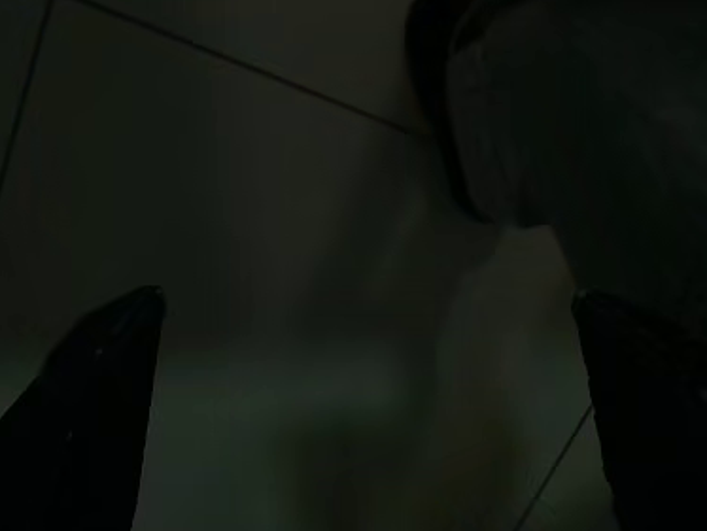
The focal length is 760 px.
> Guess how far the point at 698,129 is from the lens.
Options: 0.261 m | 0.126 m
0.126 m
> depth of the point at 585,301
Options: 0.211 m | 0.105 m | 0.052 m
0.105 m
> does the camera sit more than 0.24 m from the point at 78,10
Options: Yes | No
Yes
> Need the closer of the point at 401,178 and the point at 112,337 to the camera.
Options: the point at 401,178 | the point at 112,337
the point at 112,337
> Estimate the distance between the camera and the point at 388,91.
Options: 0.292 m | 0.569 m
0.569 m
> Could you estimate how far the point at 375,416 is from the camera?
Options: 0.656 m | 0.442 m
0.656 m
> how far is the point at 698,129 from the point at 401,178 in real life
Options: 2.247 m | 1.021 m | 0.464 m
0.464 m
